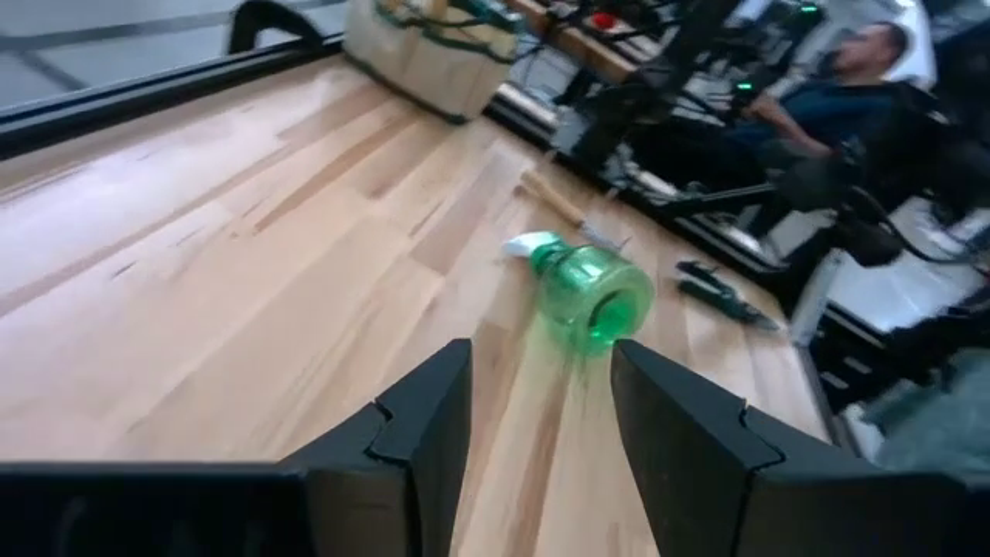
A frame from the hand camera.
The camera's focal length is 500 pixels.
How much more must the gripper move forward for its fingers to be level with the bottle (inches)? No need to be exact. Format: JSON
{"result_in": 11}
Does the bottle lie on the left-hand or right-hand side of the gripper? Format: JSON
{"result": "right"}
